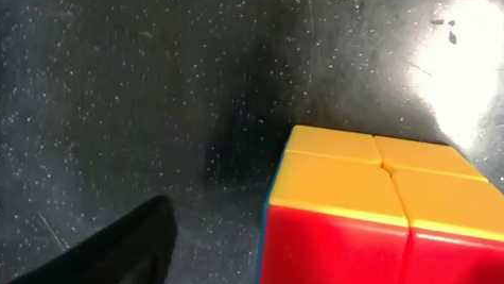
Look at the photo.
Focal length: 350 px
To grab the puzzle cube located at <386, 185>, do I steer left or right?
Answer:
For the puzzle cube located at <386, 185>, it's right.
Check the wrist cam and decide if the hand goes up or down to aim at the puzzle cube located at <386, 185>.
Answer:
Up in the wrist-cam view.
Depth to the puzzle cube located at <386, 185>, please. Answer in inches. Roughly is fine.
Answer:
Around 3 in.
